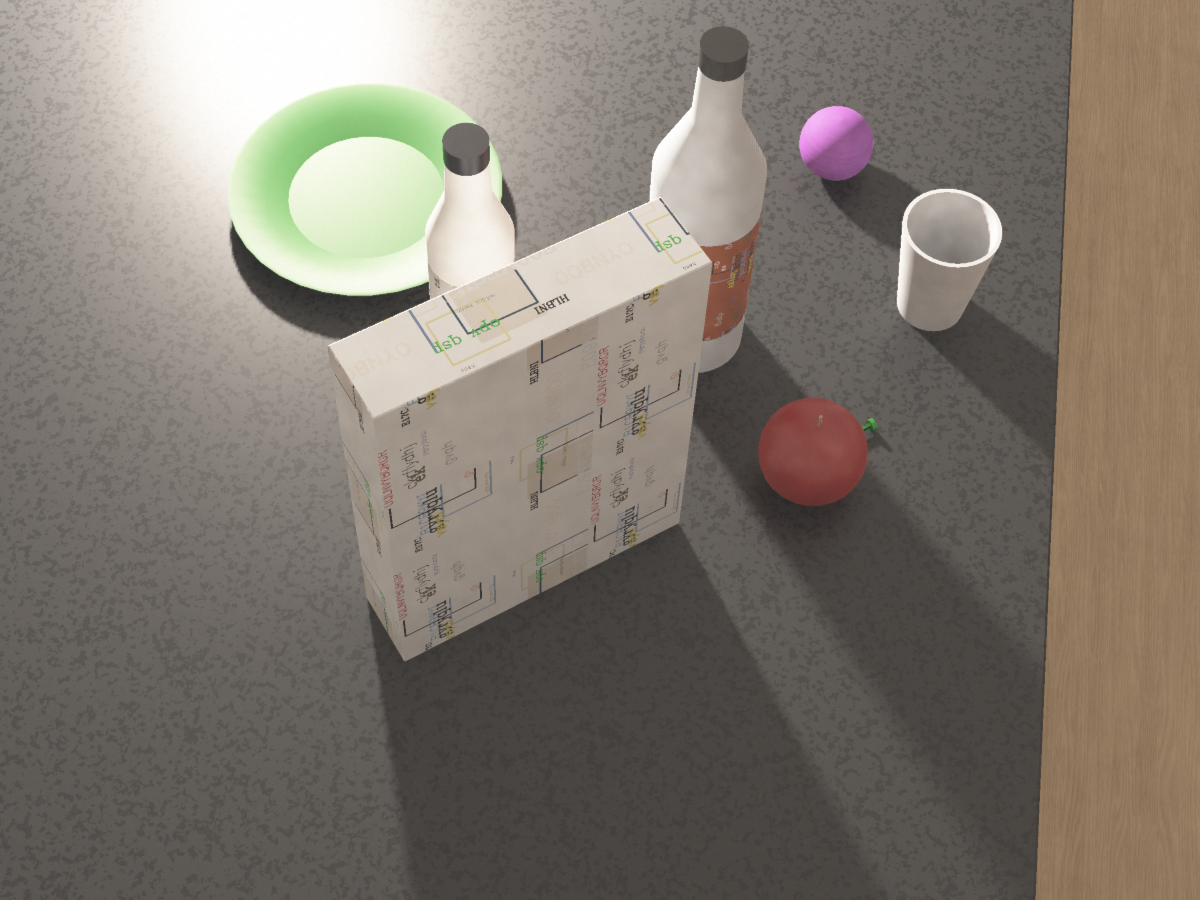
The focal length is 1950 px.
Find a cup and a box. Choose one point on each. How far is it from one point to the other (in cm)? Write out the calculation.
Cup: at (948, 240), depth: about 143.7 cm
Box: at (522, 424), depth: about 113.0 cm
Offset in the image plane: about 33.3 cm
Depth offset = 143.7 - 113.0 = 30.7 cm
Total distance = sqrt(offset in the image plane^2 + depth offset^2) = sqrt(33.3^2 + 30.7^2) = 45.3 cm
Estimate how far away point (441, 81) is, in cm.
156.5
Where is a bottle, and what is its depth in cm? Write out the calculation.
Position in the image: (717, 186)
Opposite edges: (650, 190), (761, 206)
Size in pixels = sqrt((761 - 650)^2 + (206 - 190)^2) = 112 px
Real size: about 7.4 cm
Distance from the camera = focal length * real size / size in pixels = 1950 * 7.4 / 112 = 128.8 cm
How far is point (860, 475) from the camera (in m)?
1.334
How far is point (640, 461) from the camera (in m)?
1.248
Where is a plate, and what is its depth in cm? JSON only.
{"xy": [346, 186], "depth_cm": 150.0}
